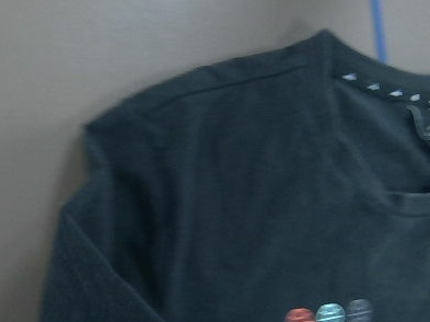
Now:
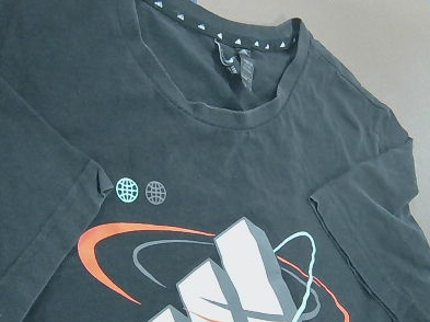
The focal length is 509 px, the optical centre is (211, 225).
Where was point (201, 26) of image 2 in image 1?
[396, 93]
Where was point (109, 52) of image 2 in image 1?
[304, 155]
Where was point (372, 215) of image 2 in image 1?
out of view
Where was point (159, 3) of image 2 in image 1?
[350, 76]
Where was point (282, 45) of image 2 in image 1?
out of view
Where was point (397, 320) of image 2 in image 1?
out of view
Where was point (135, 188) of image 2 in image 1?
[339, 315]
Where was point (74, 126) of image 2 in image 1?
[275, 257]
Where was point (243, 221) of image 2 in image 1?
out of view
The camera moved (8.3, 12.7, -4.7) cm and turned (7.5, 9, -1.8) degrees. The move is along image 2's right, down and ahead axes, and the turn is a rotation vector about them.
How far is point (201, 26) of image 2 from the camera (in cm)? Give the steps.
Match in image 1: (396, 93)
Lens distortion: small
Without the rotation = (396, 93) rotated by (-7.5, -9, 1.8) degrees = (309, 171)
Parallax in y = 171 - 26 = 145 px
Pixels from centre = 171 - 225 = -54 px
Depth = (focal length * move down - pixels from centre * move ahead) / parallax = (509 * 12.7 - (-54) * (-4.7)) / 145 = (6464.3 - 253.8) / 145 = 6210.5 / 145 = 42.8 cm
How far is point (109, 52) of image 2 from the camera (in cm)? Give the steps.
Match in image 1: (304, 155)
Lens distortion: small
Without the rotation = (304, 155) rotated by (-7.5, -9, 1.8) degrees = (224, 224)
Parallax in y = 224 - 52 = 172 px
Pixels from centre = 224 - 225 = -1 px
Depth = (focal length * move down - pixels from centre * move ahead) / parallax = (509 * 12.7 - (-1) * (-4.7)) / 172 = (6464.3 - 4.7) / 172 = 6459.6 / 172 = 37.6 cm
